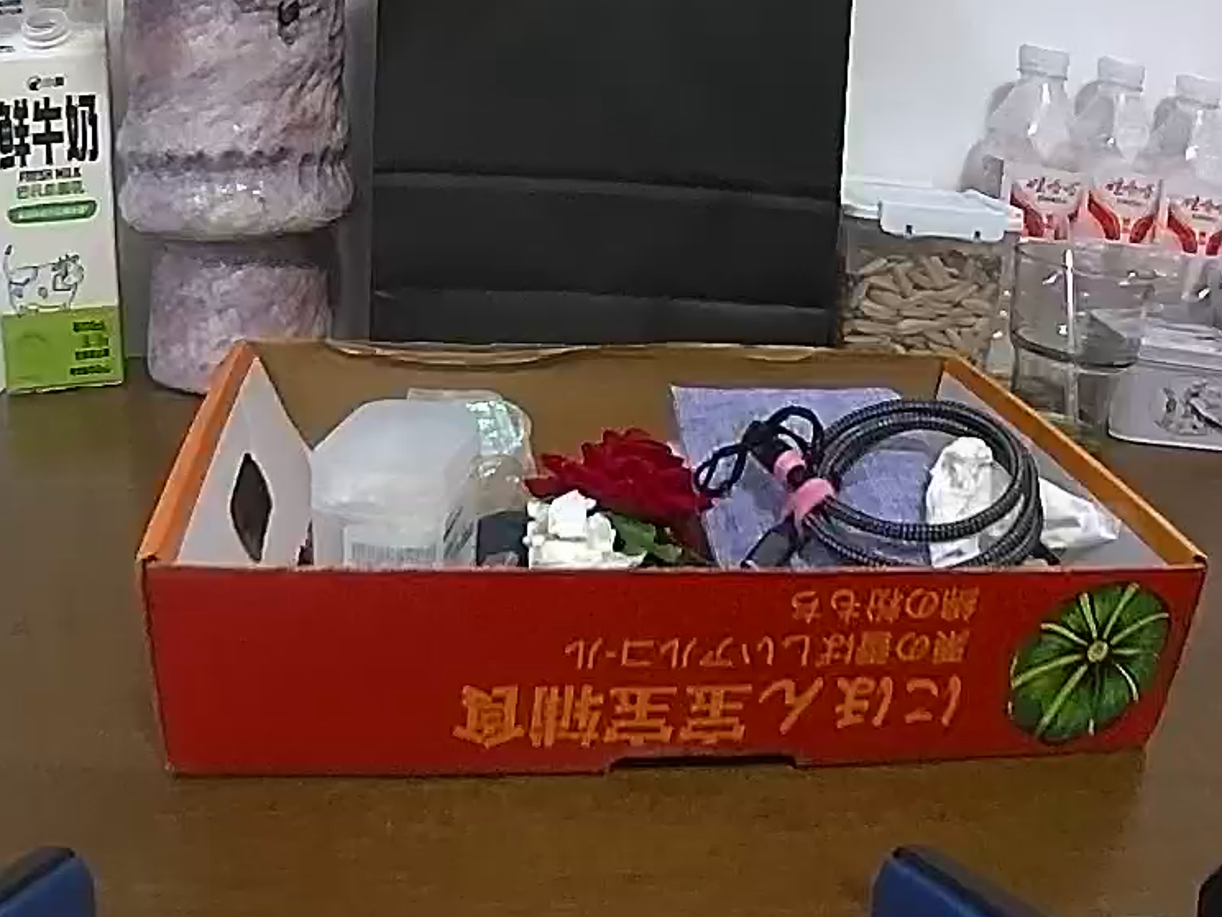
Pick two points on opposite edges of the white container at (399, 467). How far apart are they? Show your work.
Real span ≈ 5.2 cm
Edge pixels: (311, 483), (473, 483)
Span in the image = 473 − 311 = 162 px
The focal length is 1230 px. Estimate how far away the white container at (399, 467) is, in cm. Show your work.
Distance from the camera = focal length × real span ÷ span in the image = 1230 × 5.2 ÷ 162 = 39.5 cm
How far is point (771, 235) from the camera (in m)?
0.642
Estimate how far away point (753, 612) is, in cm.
33.7
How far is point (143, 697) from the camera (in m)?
0.399
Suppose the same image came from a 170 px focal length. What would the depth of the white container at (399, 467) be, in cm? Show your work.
Distance from the camera = focal length × real span ÷ span in the image = 170 × 5.2 ÷ 162 = 5.5 cm
